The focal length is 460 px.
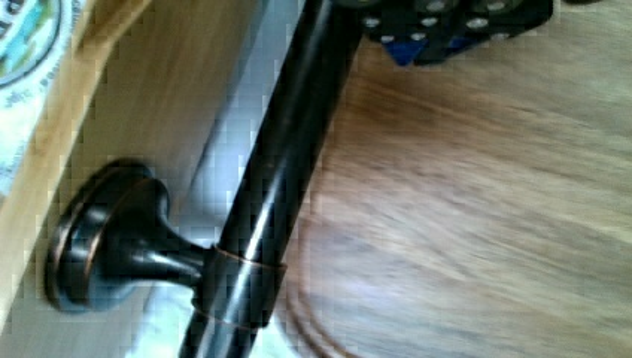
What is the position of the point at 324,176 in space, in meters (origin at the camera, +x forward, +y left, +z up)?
(0.214, 0.000, -0.001)

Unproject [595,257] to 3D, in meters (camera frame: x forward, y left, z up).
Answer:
(0.201, -0.118, -0.036)

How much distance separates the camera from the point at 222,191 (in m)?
0.219

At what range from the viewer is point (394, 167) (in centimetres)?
21.2

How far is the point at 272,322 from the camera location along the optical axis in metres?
0.211

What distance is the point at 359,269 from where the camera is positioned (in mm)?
209

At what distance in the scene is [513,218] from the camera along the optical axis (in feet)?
0.675

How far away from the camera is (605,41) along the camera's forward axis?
0.686ft

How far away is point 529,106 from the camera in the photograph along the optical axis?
209mm

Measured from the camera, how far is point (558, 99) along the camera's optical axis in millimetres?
209

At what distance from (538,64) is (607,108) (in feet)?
0.116

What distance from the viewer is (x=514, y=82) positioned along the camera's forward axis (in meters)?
0.211

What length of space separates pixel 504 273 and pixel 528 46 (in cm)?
10.3

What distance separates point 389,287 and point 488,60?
11.3 centimetres

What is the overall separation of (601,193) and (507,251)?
4.8 cm

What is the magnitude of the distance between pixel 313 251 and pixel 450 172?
72 millimetres

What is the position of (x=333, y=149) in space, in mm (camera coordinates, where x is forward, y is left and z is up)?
(215, -5, 11)

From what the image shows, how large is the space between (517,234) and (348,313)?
84 millimetres
